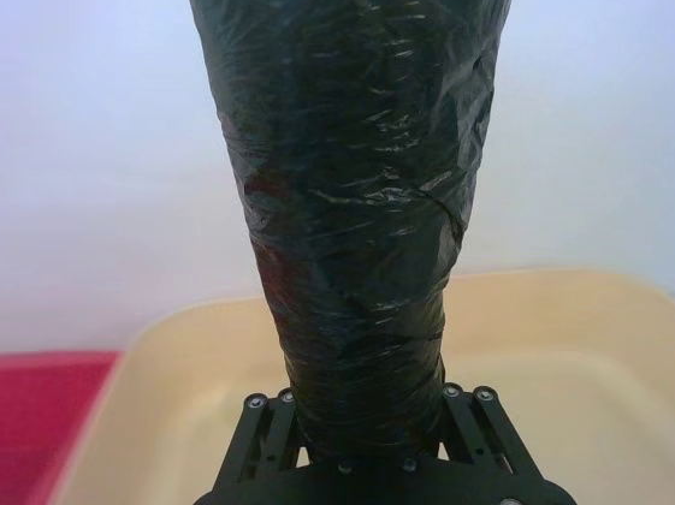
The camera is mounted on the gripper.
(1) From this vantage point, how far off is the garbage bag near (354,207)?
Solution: 3.3 in
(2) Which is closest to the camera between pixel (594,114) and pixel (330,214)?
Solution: pixel (330,214)
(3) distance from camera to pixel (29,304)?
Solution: 14.8 in
